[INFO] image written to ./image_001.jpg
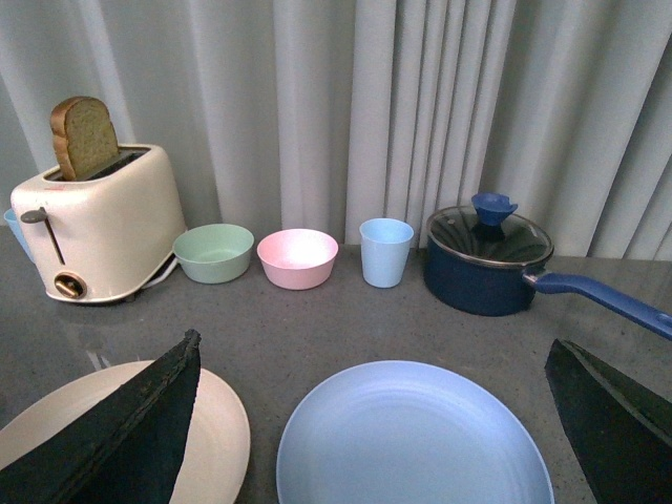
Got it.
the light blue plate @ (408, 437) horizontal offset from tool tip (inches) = right: 2
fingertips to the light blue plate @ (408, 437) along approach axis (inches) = 7
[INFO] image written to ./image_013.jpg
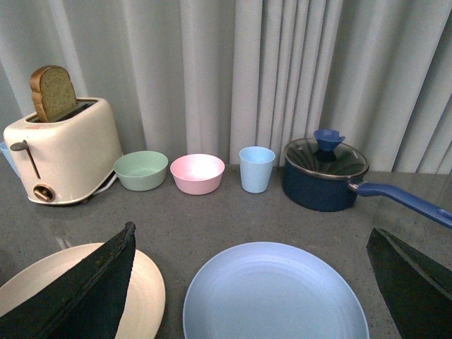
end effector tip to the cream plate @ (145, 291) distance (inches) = 13
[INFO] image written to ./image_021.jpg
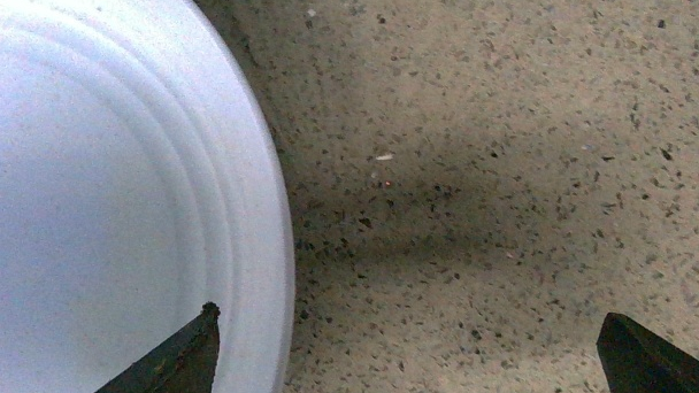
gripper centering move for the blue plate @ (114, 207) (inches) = left: 3 / up: 0
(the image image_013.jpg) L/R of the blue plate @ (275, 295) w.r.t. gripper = right
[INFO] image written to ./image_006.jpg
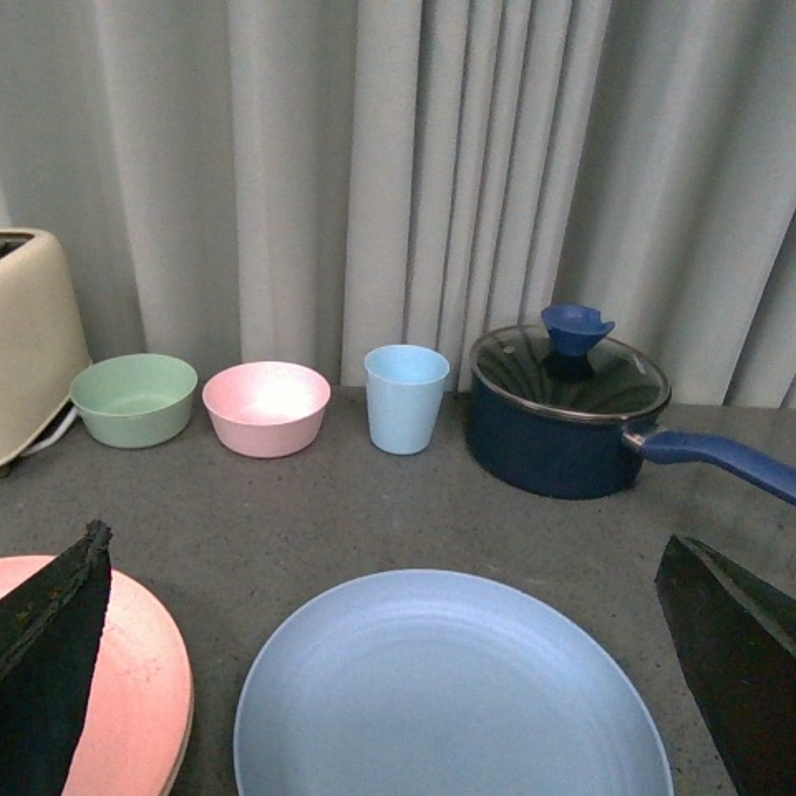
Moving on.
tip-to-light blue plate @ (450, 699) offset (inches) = right: 3 / down: 11 / forward: 7
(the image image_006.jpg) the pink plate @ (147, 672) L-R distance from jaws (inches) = left: 4
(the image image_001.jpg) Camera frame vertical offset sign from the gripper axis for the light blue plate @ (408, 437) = down
